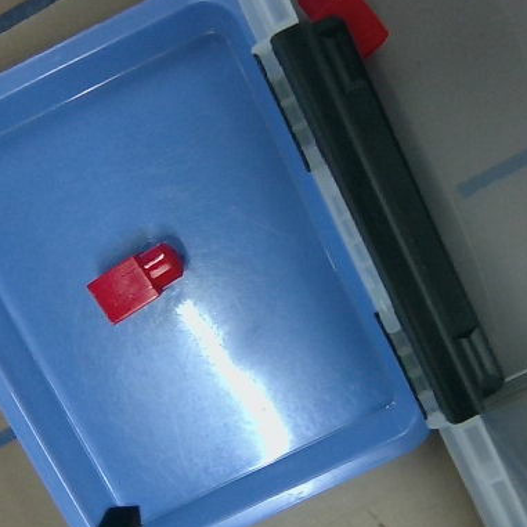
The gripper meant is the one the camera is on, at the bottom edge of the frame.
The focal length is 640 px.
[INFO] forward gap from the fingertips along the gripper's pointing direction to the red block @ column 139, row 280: 255 millimetres
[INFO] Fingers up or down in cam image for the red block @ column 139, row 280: Up
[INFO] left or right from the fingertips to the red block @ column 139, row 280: Left
